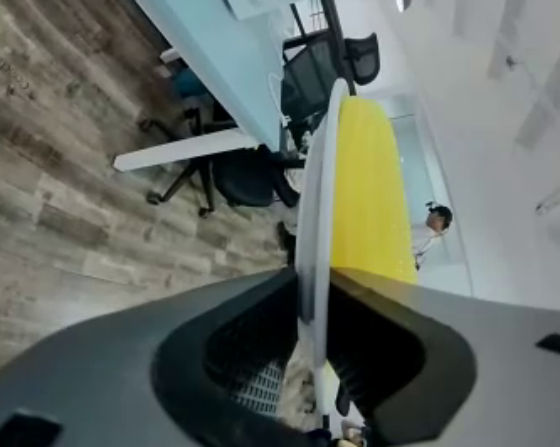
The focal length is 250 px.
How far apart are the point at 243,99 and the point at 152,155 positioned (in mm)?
533

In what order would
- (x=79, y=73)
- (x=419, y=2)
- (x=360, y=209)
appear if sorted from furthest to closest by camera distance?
(x=419, y=2) → (x=79, y=73) → (x=360, y=209)

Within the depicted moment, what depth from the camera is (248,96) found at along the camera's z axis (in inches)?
23.45

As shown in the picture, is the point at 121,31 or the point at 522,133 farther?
the point at 522,133

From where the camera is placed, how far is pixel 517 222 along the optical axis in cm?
304.6

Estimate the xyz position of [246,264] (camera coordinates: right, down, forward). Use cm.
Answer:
(-25.9, 32.2, 203.3)

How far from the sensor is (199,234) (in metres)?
1.530

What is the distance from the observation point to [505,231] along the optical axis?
3.185m

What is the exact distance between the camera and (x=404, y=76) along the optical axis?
14.795 feet

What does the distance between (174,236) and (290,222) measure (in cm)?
161.7

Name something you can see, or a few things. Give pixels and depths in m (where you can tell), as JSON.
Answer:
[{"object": "plate", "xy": [313, 227]}, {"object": "corn", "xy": [370, 204], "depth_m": 0.112}]

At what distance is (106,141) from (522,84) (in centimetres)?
488.5

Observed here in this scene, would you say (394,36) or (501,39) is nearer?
(501,39)

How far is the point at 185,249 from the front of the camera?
4.661ft

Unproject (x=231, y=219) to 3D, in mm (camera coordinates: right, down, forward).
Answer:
(-351, -24, 1863)

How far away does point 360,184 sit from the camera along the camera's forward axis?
4.41 inches

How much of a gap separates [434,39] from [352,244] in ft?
20.690

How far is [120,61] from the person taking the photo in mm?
940
